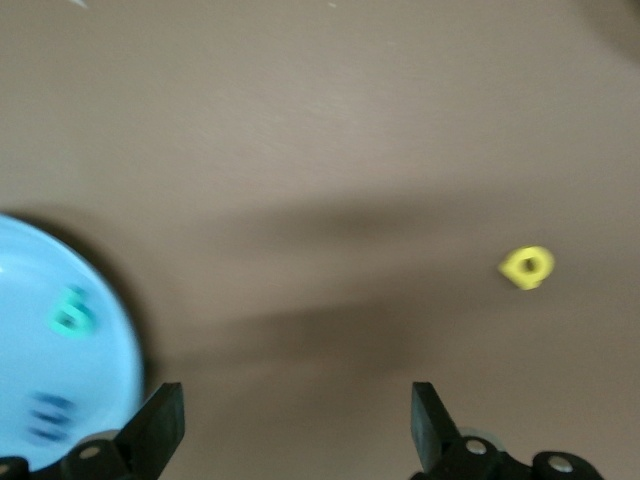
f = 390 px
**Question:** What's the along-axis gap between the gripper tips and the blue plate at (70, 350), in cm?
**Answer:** 9.9 cm

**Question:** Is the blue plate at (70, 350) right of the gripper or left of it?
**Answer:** left

